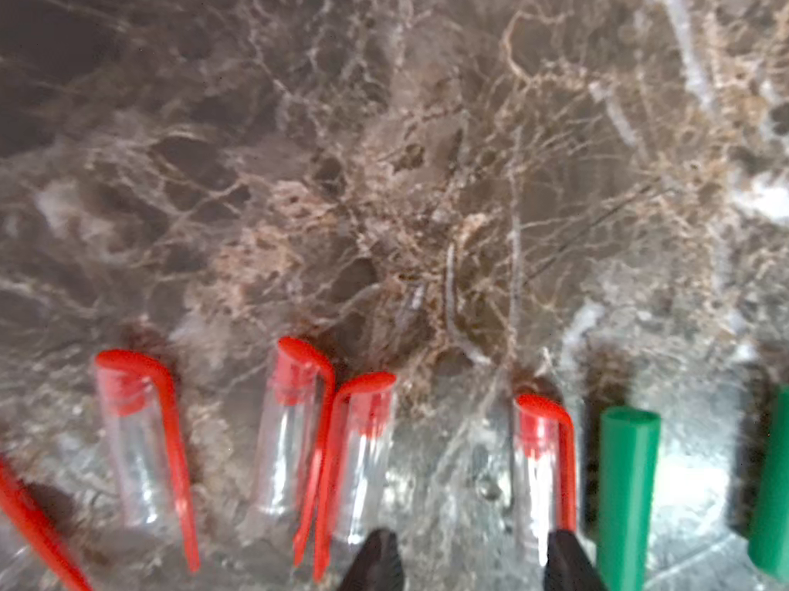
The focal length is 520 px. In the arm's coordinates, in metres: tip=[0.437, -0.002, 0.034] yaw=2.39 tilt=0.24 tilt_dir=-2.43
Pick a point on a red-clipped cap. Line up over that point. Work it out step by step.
Red-clipped cap: pixel (536, 467)
Spot straight below the gripper: (460, 470)
Gap right in the picture ~ 0.018 m
Gap up in the picture ~ 0.002 m
Picture right, in the arm's axes = (cos(yaw), sin(yaw)) = (cos(2.39), sin(2.39)) = (-0.731, 0.683)
Picture up, in the arm's axes = (-sin(yaw), cos(yaw)) = (-0.683, -0.731)
Move = gap right * picture right + gap up * picture up = 0.018 * (-0.731, 0.683) + 0.002 * (-0.683, -0.731) = (-0.015, 0.011) m
Target = tip + move = (0.437, -0.002) + (-0.015, 0.011) = (0.422, 0.009) m
Length of the move = sqrt((-0.015)**2 + 0.011**2) = 0.019 m
Already lined up (within 0.02 m)? 0.019 < 0.02, so yes
